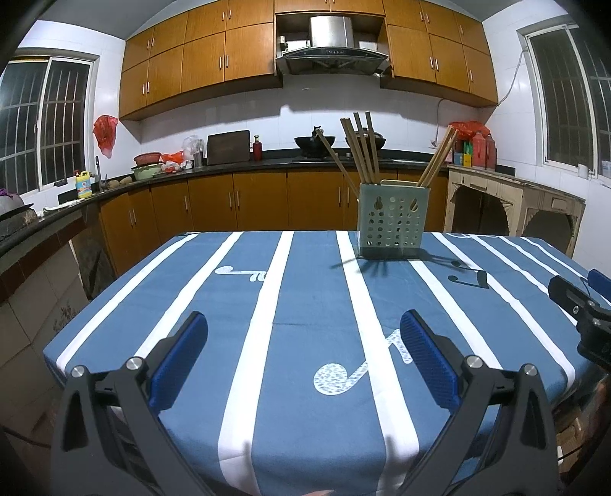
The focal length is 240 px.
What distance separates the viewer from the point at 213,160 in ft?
6.465

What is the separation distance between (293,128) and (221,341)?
204.2 cm

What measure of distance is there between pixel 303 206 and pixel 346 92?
1189 millimetres

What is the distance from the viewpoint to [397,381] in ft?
0.617

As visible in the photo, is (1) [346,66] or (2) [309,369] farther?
(1) [346,66]

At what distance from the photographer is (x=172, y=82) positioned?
4.622 feet

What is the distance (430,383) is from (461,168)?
1581mm

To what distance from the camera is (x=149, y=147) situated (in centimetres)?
197.9

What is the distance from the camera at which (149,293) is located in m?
0.325

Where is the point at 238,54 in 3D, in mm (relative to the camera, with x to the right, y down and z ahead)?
(-533, -1550, 1329)

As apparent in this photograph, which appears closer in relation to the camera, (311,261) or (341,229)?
(311,261)

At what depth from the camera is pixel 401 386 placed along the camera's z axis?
18.2 cm

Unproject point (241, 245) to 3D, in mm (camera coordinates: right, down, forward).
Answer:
(-143, -8, 519)

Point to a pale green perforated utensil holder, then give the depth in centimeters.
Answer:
(392, 225), 41.3 centimeters

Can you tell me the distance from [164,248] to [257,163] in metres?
1.329

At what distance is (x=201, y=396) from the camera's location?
0.173 meters

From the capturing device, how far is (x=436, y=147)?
1.864 metres

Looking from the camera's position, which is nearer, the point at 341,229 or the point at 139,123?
the point at 341,229
